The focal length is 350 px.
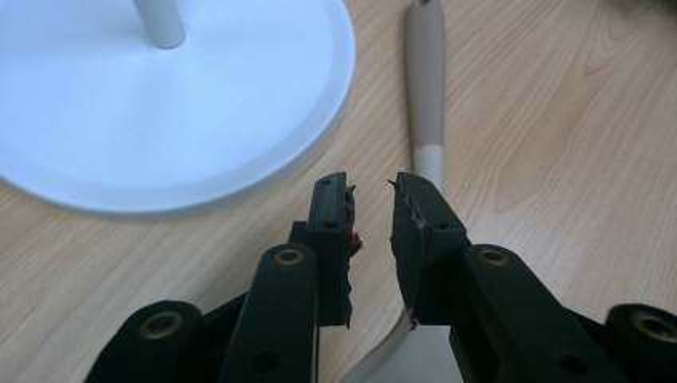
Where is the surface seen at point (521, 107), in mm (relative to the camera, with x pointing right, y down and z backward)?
(113, -52, -213)

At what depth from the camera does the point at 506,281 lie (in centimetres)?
6.5

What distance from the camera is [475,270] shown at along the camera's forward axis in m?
0.068

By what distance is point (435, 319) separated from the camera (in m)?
0.082

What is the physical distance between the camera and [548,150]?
203mm

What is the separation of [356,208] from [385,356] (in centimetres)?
7.0

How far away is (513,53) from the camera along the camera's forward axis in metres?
0.230

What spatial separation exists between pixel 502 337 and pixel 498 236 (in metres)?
0.136

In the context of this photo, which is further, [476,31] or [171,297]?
[476,31]

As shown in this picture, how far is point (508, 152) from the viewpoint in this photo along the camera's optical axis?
0.654 feet

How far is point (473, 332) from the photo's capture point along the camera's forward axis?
7.0 cm

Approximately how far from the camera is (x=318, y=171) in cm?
18.4

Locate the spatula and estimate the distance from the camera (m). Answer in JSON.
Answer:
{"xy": [427, 72], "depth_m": 0.205}

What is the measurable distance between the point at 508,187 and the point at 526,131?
41mm

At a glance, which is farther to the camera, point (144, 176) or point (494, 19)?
point (494, 19)

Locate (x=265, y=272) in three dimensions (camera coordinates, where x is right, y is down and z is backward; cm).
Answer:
(-1.4, 1.6, -6.8)

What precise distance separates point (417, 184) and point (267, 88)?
123 mm

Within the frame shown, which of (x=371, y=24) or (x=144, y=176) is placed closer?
(x=144, y=176)
